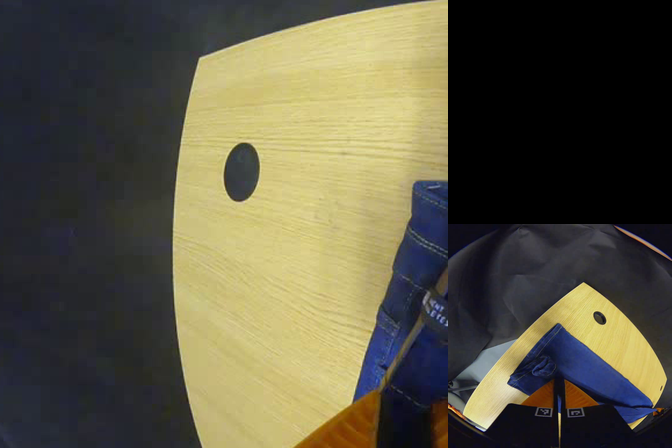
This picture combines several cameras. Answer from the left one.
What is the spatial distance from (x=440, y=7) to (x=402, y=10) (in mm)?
29

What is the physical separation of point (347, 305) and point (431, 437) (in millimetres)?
152

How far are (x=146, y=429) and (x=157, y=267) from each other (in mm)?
239

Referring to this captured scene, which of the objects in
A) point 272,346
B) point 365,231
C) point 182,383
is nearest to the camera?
point 365,231

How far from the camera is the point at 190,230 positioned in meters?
0.417

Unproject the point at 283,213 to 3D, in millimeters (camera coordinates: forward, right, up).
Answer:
(286, 46, 8)

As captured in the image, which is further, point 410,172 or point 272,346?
point 272,346

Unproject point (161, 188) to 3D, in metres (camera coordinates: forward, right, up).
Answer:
(0.425, -0.075, 0.044)

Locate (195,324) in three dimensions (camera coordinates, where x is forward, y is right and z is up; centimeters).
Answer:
(42.4, -4.0, -12.8)

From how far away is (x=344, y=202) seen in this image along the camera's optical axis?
0.767ft

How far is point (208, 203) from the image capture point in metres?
0.383

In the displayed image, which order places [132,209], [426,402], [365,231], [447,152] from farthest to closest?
[132,209], [365,231], [447,152], [426,402]

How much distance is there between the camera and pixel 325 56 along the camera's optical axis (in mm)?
253

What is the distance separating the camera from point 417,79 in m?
0.187

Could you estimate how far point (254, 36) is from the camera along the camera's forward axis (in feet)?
1.391

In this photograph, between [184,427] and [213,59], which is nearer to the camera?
[213,59]

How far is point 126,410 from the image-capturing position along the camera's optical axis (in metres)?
0.398

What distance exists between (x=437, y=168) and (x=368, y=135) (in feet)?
0.186

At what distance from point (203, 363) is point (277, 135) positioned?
0.997ft

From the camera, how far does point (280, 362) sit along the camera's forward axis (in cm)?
29.9

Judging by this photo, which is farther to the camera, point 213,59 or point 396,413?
point 213,59

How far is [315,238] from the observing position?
257mm

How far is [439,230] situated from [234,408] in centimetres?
33.5
